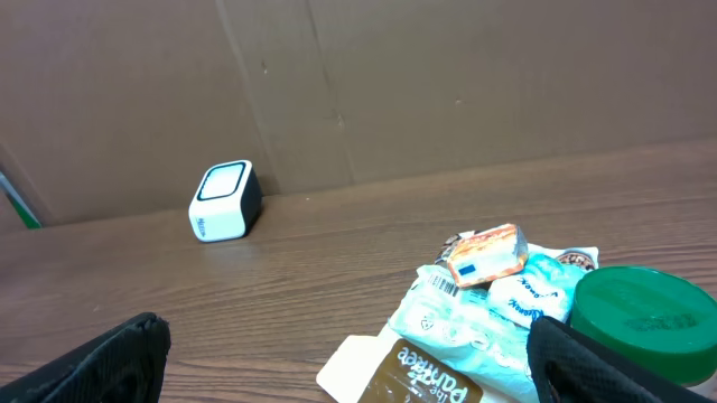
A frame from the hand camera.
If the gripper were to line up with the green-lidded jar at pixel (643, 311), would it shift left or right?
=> right
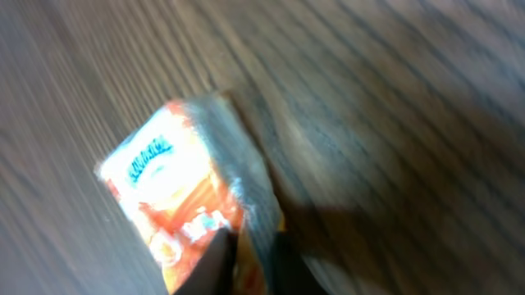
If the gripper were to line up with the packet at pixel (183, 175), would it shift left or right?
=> left
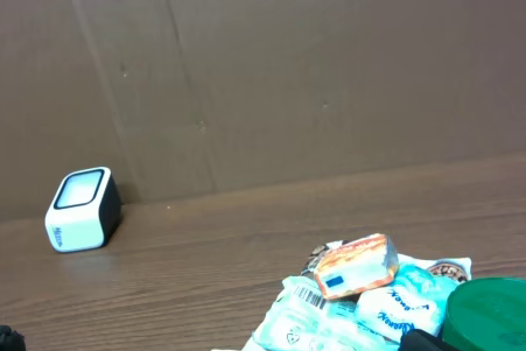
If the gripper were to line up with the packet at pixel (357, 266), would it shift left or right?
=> right
